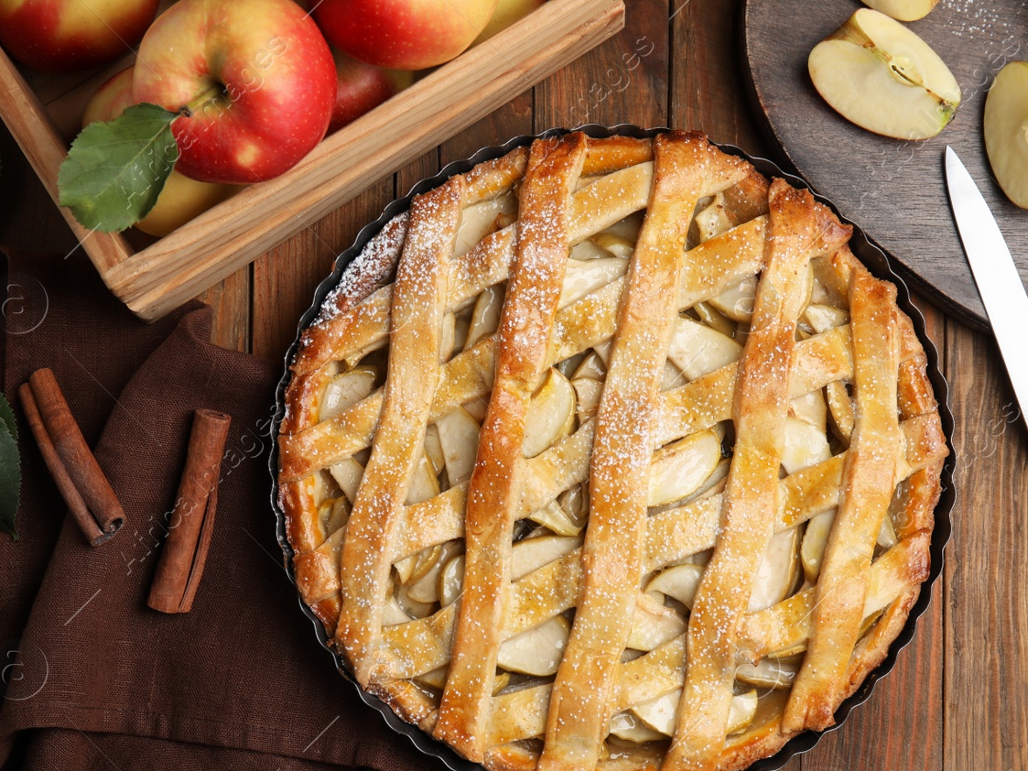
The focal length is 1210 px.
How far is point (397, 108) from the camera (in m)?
0.449
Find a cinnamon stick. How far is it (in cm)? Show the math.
Location: (190, 515)
Edge pixels: (170, 611), (214, 410)
Size in the image = sqrt((214 - 170)**2 + (611 - 410)**2) = 206 px
True size ~ 8.2 cm
Depth = focal length * true size / size in the image = 1210 * 8.2 / 206 = 48.2 cm
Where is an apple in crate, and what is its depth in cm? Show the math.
Location: (176, 184)
Edge pixels: (102, 86), (192, 218)
Size in the image = sqrt((192 - 102)**2 + (218 - 86)**2) = 160 px
True size ~ 6.0 cm
Depth = focal length * true size / size in the image = 1210 * 6.0 / 160 = 45.4 cm
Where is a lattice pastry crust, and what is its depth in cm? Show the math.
Location: (614, 461)
Edge pixels: (292, 403), (930, 520)
Size in the image = sqrt((930 - 292)**2 + (520 - 403)**2) = 649 px
True size ~ 24.7 cm
Depth = focal length * true size / size in the image = 1210 * 24.7 / 649 = 46.1 cm
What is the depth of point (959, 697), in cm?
51.7
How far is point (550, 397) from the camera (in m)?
0.460
